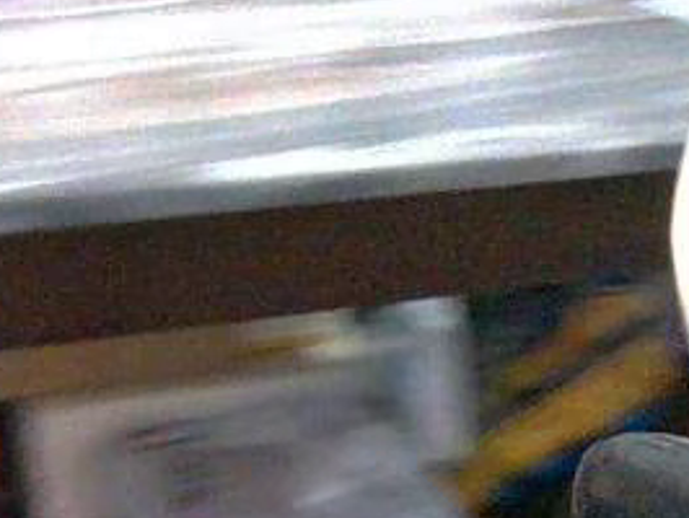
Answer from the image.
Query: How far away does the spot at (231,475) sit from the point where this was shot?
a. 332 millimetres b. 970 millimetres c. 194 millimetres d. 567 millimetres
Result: b. 970 millimetres
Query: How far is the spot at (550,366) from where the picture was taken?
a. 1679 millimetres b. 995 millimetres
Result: b. 995 millimetres
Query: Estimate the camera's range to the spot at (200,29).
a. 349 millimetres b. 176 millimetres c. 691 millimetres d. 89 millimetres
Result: c. 691 millimetres
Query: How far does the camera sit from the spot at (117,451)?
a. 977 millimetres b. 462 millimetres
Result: a. 977 millimetres
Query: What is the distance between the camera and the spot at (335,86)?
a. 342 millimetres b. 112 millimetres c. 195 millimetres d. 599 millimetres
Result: d. 599 millimetres
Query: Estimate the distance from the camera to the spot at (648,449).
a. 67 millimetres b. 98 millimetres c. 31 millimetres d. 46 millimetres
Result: b. 98 millimetres
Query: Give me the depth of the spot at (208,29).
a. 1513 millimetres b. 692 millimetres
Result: b. 692 millimetres
